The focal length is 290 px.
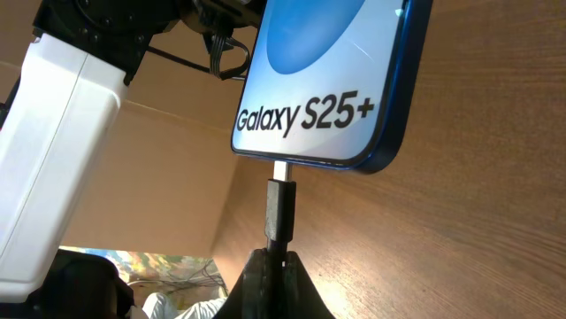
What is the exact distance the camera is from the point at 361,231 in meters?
0.42

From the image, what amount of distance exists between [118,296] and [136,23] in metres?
0.26

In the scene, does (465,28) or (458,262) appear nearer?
(458,262)

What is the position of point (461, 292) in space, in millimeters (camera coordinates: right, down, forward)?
(186, 138, 292)

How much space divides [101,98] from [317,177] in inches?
15.73

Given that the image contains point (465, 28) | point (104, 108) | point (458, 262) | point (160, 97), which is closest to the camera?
point (104, 108)

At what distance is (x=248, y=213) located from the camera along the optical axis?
736 millimetres

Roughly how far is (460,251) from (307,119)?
0.31 meters

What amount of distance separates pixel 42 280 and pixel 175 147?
0.59 m

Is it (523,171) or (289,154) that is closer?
(289,154)

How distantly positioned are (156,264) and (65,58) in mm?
2720

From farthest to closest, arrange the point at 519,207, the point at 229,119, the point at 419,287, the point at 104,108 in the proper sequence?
the point at 229,119, the point at 419,287, the point at 519,207, the point at 104,108

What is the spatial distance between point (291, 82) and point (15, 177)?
0.20 metres

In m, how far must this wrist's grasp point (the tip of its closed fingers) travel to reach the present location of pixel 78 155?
0.18

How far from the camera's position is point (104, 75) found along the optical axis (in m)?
0.19

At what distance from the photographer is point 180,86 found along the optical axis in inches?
29.72

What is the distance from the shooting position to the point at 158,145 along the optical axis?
2.520 feet

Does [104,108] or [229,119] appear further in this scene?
[229,119]

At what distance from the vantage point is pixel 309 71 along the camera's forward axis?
83 mm

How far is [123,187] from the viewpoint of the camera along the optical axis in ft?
2.48

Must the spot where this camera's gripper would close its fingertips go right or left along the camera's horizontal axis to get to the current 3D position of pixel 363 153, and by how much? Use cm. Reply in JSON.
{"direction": "right", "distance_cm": 1.7}

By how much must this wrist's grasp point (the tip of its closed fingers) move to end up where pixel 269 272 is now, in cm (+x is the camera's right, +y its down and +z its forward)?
(-0.3, -0.4, -1.7)

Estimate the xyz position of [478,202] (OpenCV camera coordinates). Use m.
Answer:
(0.207, 0.046, 0.297)

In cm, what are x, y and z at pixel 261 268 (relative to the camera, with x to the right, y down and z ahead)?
(-0.5, 3.0, 7.7)

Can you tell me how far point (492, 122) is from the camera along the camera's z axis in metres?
0.30

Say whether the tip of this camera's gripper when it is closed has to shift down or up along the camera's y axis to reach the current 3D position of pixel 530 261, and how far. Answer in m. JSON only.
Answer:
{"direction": "down", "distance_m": 0.057}

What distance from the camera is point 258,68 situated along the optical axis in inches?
4.38
